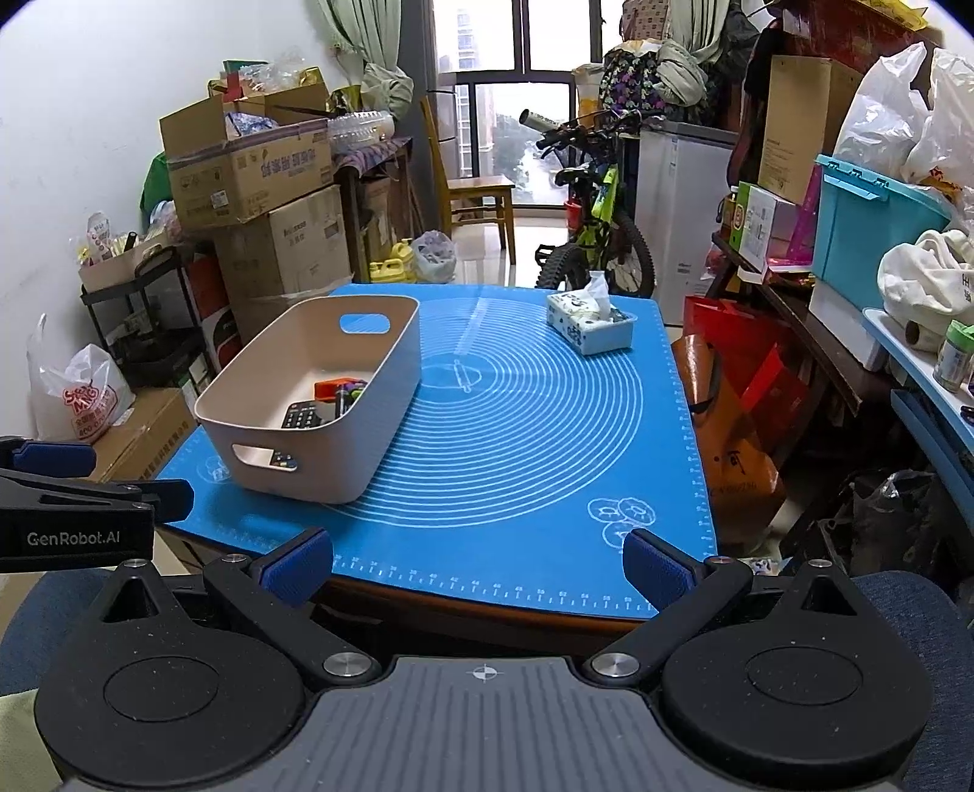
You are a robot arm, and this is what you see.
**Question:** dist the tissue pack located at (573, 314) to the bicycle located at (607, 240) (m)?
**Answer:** 0.708 metres

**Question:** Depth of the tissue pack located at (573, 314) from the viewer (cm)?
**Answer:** 69.3 centimetres

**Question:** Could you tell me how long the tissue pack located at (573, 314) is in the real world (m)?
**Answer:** 0.157 metres

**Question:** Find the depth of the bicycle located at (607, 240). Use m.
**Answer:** 1.245 metres

